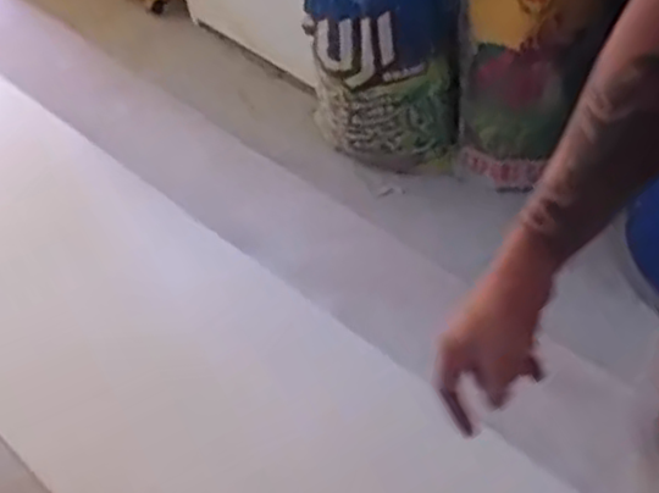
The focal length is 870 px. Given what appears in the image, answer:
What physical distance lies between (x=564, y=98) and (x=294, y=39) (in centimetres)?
73.4

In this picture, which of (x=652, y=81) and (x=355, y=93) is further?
(x=355, y=93)

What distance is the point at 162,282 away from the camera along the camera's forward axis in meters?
1.77

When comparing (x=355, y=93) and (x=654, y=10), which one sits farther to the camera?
(x=355, y=93)

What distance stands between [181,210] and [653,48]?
56.58 inches

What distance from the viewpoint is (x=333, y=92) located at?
6.011 ft

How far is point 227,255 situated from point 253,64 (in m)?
0.66

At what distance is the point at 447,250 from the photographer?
68.54 inches

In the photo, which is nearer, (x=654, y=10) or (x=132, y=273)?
(x=654, y=10)

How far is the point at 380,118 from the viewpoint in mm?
1764

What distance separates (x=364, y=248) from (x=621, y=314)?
0.53 metres

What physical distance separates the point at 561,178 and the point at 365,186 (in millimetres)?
1327

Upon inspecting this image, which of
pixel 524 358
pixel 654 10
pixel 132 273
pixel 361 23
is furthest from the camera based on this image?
pixel 132 273

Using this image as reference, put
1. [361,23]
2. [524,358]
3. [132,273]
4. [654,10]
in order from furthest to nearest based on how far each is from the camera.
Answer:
[132,273] → [361,23] → [524,358] → [654,10]

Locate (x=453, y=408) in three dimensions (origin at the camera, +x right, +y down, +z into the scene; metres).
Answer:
(0.097, 0.127, 0.682)

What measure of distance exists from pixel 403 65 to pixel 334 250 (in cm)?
39.8

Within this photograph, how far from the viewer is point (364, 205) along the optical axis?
1.85 meters

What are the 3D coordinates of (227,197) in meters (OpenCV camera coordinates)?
(-0.210, -0.104, 1.848)

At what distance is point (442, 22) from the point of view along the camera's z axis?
1755mm

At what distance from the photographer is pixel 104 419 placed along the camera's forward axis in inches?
69.55

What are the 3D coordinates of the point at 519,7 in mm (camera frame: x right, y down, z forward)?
(349, -439, 1569)

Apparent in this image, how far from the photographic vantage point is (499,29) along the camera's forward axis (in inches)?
62.06

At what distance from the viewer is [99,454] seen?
172.1cm
